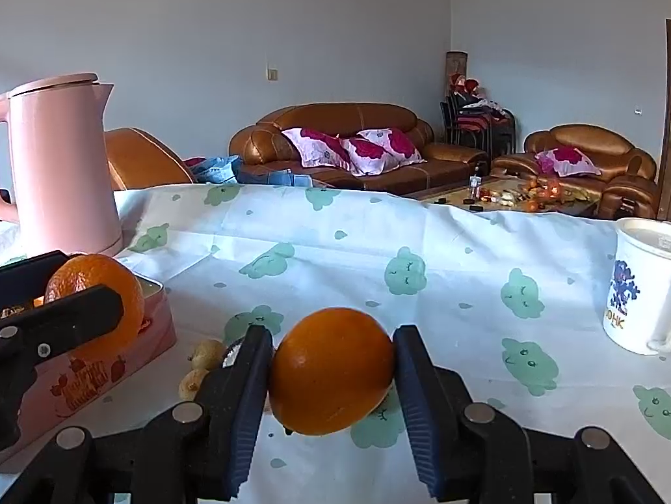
Looking at the picture, what's the actual width of the small orange at pixel <333, 364>? A rough figure will do.
=> 3 cm
Between the small orange at pixel <333, 364> and the white mug at pixel <658, 262>, how far is it? A rough figure will do.
=> 28 cm
Figure out whether the white mug or the small orange at pixel <333, 364> is nearer the camera.
=> the small orange
